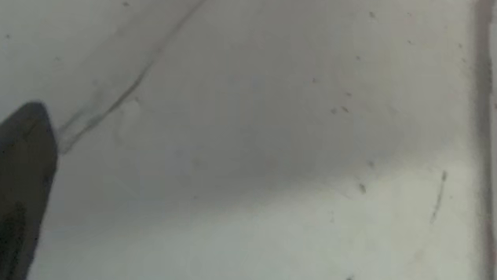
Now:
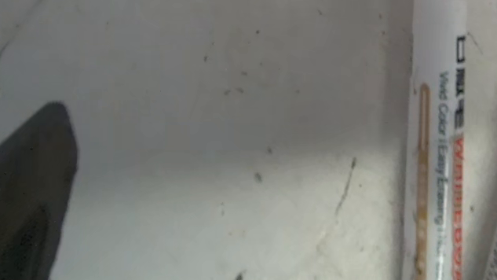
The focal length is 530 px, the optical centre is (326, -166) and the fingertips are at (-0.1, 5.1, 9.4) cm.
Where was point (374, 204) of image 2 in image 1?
[463, 215]
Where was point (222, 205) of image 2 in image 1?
[332, 214]
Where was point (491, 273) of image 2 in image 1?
out of view
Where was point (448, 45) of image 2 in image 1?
out of view
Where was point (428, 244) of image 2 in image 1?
out of view
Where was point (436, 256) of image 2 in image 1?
out of view
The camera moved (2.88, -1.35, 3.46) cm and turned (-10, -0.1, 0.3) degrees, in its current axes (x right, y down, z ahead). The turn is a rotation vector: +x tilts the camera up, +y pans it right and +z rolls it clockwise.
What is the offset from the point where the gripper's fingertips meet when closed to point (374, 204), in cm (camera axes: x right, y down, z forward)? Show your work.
Same point in image 1: (463, 215)
Lens distortion: small
With the camera's turn undone = (463, 215) rotated by (10, 0.1, -0.3) degrees = (452, 89)
Shift in y = 89 − 204 = -115 px
Pixels from centre = 89 − (-166) = 255 px
Depth = (focal length × move down − pixels from centre × move ahead) ÷ shift = (530 × (-1.35) − 255 × 3.46) ÷ (-115) = (-715.5 − 882.3) ÷ (-115) = -1597.8 ÷ (-115) = 13.9 cm
Right of the camera ≈ 1.3 cm
Down from the camera ≈ 9.1 cm
From the fingertips = (right, down, depth) − fingertips = (1.3, 9.1, 13.9) − (-0.1, 5.1, 9.4) = (1.4, 4.0, 4.5) cm
If I closed now, would that point be between the fingertips? no
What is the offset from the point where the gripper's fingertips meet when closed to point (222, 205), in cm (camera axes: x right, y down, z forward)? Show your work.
Same point in image 1: (332, 214)
Lens distortion: small
With the camera's turn undone = (332, 214) rotated by (10, 0.1, -0.3) degrees = (334, 88)
Shift in y = 88 − 205 = -117 px
Pixels from centre = 88 − (-166) = 254 px
Depth = (focal length × move down − pixels from centre × move ahead) ÷ shift = (530 × (-1.35) − 254 × 3.46) ÷ (-117) = (-715.5 − 878.84) ÷ (-117) = -1594.34 ÷ (-117) = 13.6 cm
Right of the camera ≈ -2.7 cm
Down from the camera ≈ 8.9 cm
From the fingertips = (right, down, depth) − fingertips = (-2.7, 8.9, 13.6) − (-0.1, 5.1, 9.4) = (-2.6, 3.8, 4.2) cm
If I closed now, would that point be between the fingertips? no
